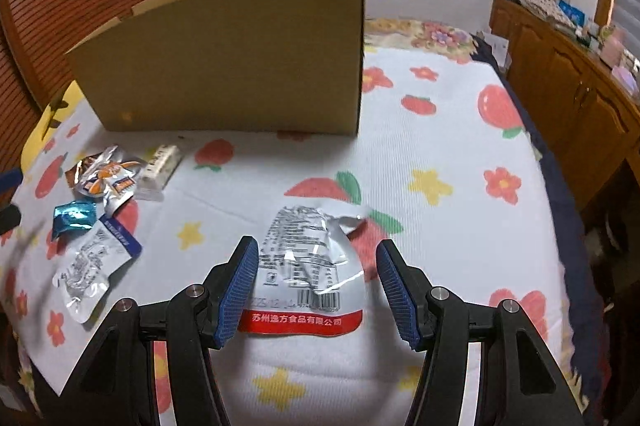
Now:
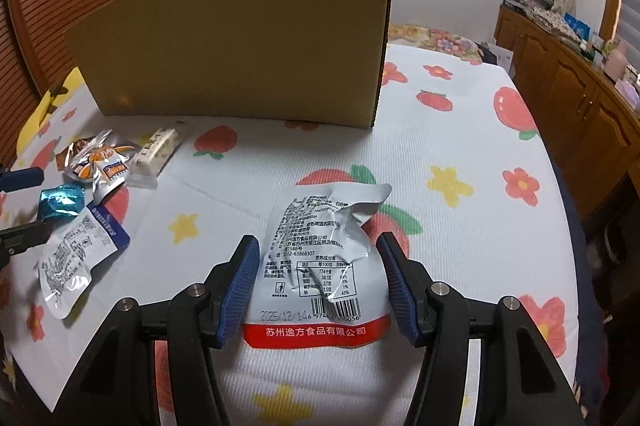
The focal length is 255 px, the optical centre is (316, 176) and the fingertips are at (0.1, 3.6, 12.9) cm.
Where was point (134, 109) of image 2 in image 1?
[136, 125]
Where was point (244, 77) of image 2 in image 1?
[236, 95]
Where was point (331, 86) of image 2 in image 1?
[315, 100]
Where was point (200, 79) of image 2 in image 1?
[196, 97]
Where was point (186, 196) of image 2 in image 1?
[190, 206]
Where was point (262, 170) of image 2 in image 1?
[257, 180]
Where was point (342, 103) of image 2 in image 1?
[327, 114]
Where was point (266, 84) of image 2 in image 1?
[257, 101]
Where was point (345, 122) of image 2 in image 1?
[331, 131]
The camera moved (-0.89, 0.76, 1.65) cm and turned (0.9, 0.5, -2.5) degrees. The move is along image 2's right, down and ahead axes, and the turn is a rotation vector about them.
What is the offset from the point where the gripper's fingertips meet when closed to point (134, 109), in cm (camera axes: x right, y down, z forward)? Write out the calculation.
Same point in image 1: (136, 125)
Lens distortion: too large to triangulate
Depth ~ 20.3 cm
Right of the camera ~ -18.4 cm
Down from the camera ~ -6.8 cm
Offset = (right, down, depth) - fingertips = (-18.4, -6.8, 20.3) - (0.1, 3.6, 12.9) = (-18.5, -10.4, 7.4) cm
If I closed now, would that point be between the fingertips? no
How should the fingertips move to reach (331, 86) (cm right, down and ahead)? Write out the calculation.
Same point in image 1: (315, 100)
Lens distortion: too large to triangulate
Depth ~ 15.6 cm
Right of the camera ~ 0.9 cm
Down from the camera ~ -5.8 cm
Offset = (right, down, depth) - fingertips = (0.9, -5.8, 15.6) - (0.1, 3.6, 12.9) = (0.8, -9.4, 2.7) cm
If I closed now, would that point be between the fingertips? no
